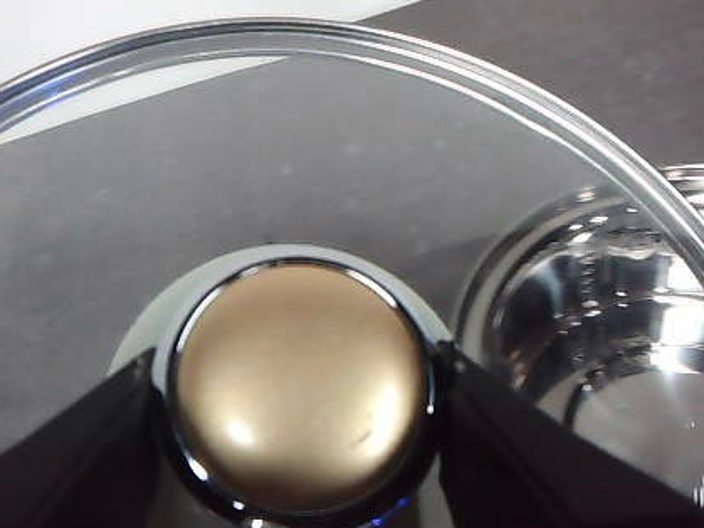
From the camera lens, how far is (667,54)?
0.695 m

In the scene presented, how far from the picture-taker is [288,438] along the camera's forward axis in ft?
0.343

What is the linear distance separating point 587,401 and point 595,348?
30mm

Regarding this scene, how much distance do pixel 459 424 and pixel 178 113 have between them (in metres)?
0.745

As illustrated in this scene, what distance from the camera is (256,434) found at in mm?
105

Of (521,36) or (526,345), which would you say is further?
(521,36)

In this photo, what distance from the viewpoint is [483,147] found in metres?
0.672

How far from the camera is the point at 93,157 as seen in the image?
786 millimetres

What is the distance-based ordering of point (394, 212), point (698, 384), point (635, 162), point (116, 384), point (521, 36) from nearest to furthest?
point (116, 384)
point (635, 162)
point (698, 384)
point (394, 212)
point (521, 36)

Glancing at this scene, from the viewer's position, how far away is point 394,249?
2.020 feet

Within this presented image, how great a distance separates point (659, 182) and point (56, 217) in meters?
0.676

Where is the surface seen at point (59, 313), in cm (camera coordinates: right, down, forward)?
(-25.1, 4.3, 64.6)

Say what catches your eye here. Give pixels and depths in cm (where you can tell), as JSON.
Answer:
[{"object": "steamer", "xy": [657, 315], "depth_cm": 45.6}, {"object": "glass lid", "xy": [84, 180]}]

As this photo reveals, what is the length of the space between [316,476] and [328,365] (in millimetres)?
15

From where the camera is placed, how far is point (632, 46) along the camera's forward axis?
2.338ft

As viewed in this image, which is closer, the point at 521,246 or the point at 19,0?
the point at 521,246

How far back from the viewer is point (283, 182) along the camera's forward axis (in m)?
0.697

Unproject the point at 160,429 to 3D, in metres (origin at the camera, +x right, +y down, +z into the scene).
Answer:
(-0.028, 0.024, 0.113)
